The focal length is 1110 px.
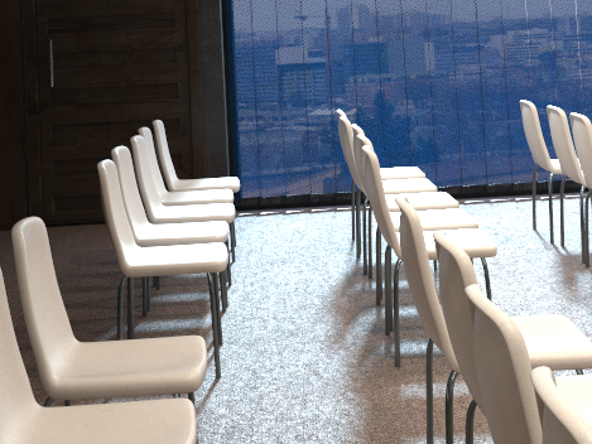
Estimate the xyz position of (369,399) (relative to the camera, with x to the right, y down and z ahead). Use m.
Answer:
(0.28, 0.66, 4.54)

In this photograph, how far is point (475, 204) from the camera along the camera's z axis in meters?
8.94

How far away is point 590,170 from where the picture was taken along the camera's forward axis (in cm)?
614

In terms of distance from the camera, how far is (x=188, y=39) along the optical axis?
870cm

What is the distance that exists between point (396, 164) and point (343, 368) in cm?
438

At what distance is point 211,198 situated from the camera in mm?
6683

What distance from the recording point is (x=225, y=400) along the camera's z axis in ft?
15.1

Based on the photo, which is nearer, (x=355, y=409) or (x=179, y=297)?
(x=355, y=409)

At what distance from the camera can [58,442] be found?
290cm

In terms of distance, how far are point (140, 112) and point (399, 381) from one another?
4648 millimetres

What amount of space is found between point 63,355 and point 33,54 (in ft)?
18.3

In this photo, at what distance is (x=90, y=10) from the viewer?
28.5ft

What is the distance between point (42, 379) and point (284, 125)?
19.4 ft

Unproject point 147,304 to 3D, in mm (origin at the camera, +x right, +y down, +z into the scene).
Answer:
(-787, 420, 6091)

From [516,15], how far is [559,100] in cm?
77

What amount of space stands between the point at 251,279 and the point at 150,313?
85 centimetres

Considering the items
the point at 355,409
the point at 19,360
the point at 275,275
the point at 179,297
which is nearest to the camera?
the point at 19,360

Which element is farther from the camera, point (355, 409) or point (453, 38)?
point (453, 38)

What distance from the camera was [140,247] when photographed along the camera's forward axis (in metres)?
5.24

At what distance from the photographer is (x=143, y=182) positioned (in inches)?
238

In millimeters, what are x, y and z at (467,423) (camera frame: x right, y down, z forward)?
(457, 519, 3152)

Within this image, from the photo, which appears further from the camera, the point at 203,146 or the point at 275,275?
the point at 203,146

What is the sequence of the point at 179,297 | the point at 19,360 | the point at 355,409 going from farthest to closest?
1. the point at 179,297
2. the point at 355,409
3. the point at 19,360
